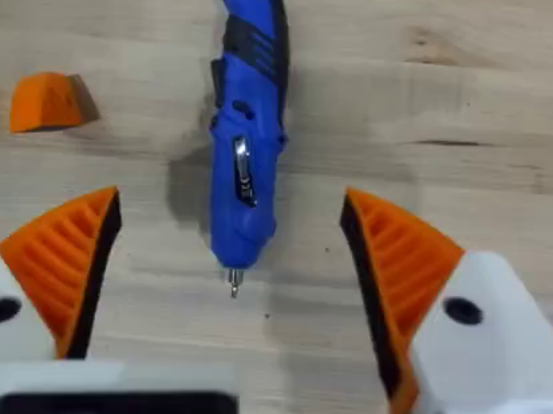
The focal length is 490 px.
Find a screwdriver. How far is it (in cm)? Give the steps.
Location: (247, 126)
Opposite edges: (211, 137), (285, 140)
Apparent span = sqrt((285 - 211)^2 + (140 - 137)^2) = 74 px
Physical span: about 5.4 cm
Distance = focal length * physical span / apparent span = 490 * 5.4 / 74 = 35.8 cm
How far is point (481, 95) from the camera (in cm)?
37.8
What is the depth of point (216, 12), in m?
0.373
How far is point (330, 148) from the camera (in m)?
0.383
